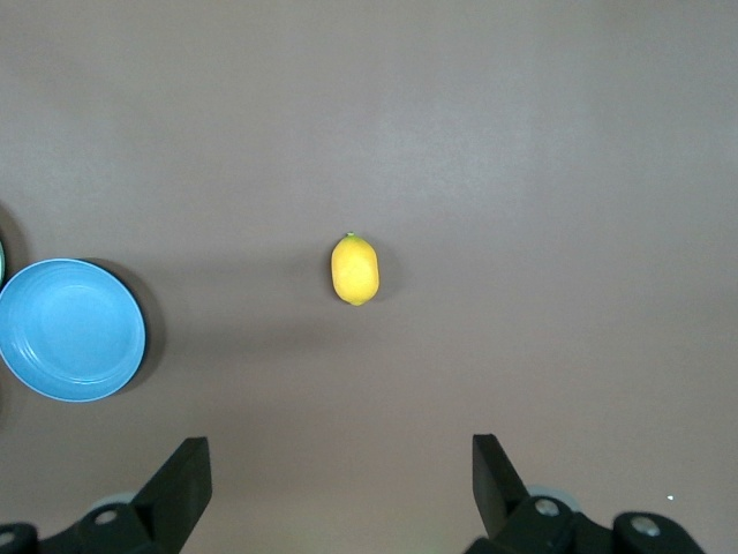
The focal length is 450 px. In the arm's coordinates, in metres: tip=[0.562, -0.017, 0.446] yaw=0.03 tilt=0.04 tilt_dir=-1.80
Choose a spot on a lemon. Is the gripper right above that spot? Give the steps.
Lemon: pixel (354, 268)
Where the gripper would land: (363, 278)
Error right in the image ≈ -0.011 m
Error up in the image ≈ 0.013 m
Image right, in the arm's axes = (cos(yaw), sin(yaw)) = (cos(0.03), sin(0.03)) = (1.000, 0.030)
Image up, in the arm's axes = (-sin(yaw), cos(yaw)) = (-0.030, 1.000)
Move = error right · image right + error up · image up = -0.011 · (1.000, 0.030) + 0.013 · (-0.030, 1.000) = (-0.011, 0.013) m
Goal = tip + move = (0.562, -0.017) + (-0.011, 0.013) = (0.551, -0.004) m
Length of the move = √((-0.011)² + 0.013²) = 0.017 m
Lined up (within 0.02 m)? 0.017 < 0.02, so yes
